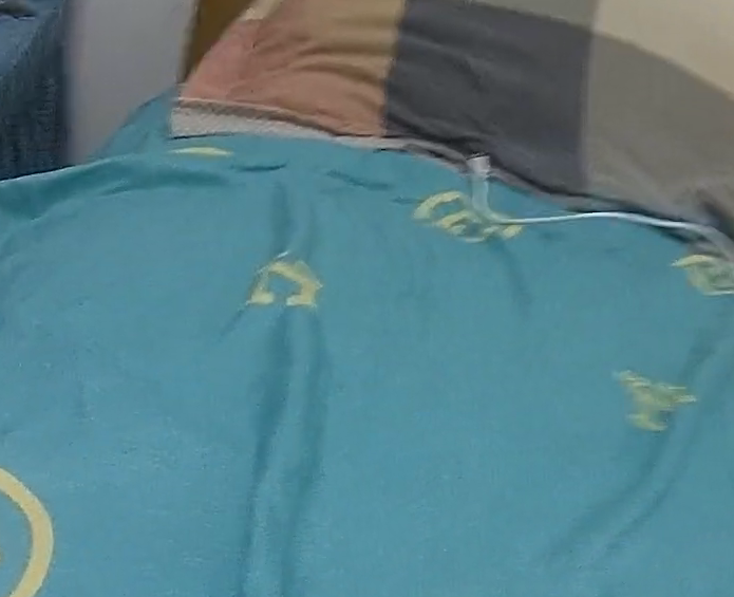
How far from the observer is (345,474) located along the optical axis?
27.9cm

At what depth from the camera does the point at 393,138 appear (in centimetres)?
60.9

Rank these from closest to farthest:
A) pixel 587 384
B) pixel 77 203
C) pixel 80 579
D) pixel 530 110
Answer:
pixel 80 579, pixel 587 384, pixel 77 203, pixel 530 110

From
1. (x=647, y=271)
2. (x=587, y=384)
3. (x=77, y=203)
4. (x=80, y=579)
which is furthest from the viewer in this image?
(x=647, y=271)

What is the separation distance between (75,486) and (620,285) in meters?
0.355

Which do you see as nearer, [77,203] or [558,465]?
[558,465]

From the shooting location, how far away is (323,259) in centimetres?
40.9

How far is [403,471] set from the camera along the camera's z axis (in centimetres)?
28.7

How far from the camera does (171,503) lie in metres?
0.244

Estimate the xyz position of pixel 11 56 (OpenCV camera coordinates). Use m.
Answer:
(-0.319, -0.230, 0.641)

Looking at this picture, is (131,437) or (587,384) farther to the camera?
(587,384)

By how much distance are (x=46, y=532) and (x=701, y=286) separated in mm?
446

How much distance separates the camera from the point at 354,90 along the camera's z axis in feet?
2.040

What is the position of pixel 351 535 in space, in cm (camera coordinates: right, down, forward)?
(-0.6, 7.8, 25.4)

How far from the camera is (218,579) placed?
0.729ft

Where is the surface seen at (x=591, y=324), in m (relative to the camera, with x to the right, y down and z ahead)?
(0.123, 0.013, 0.427)

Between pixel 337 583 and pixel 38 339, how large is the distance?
0.539ft

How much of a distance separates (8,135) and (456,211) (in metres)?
0.435

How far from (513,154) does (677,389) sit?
0.945 ft

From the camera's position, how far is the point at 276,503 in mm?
256

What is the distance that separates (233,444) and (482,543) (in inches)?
3.71

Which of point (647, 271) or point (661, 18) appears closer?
point (647, 271)

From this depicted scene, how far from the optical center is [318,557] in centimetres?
24.3
